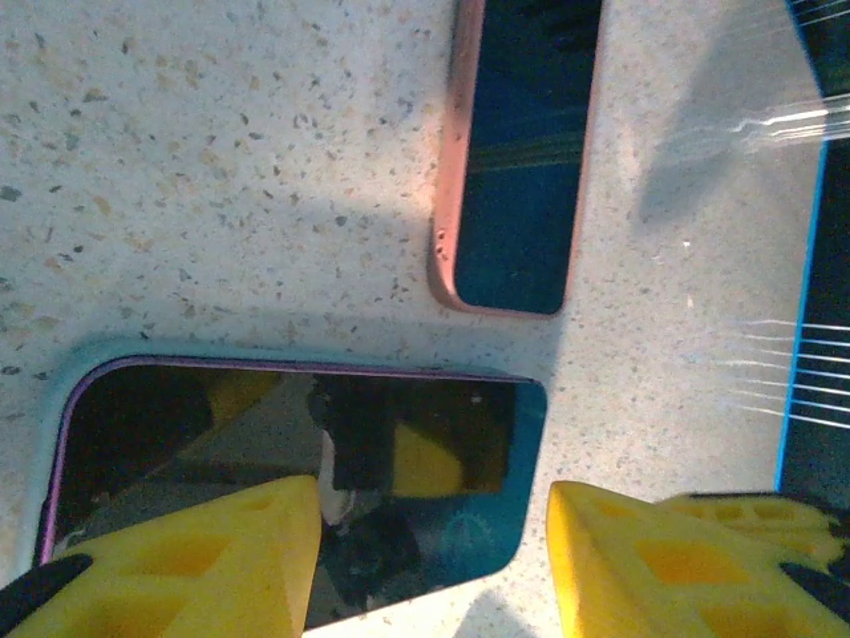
If the glossy black purple-rimmed phone near (280,465) and the pink-rimmed phone near (518,148) are sorted by x with reverse=True, which ends up last, the glossy black purple-rimmed phone near (280,465) or the pink-rimmed phone near (518,148)?
the glossy black purple-rimmed phone
From the camera's perspective, is 'to the right of the glossy black purple-rimmed phone near (280,465)' a wrong description of where the pink-rimmed phone near (518,148) is?
no
If a banner gradually covered the image from the top down, which of the glossy black purple-rimmed phone near (280,465) or the pink-rimmed phone near (518,148) would be hidden first?
the pink-rimmed phone
